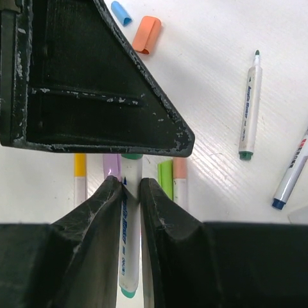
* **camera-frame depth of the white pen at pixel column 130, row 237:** 0.141m.
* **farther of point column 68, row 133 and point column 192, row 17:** Point column 192, row 17.
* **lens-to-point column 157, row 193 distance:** 0.112m.
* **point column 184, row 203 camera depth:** 0.255m.
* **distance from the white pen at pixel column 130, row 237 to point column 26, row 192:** 0.207m.
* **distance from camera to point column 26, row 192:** 0.293m.
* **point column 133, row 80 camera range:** 0.111m.
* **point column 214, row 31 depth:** 0.276m.
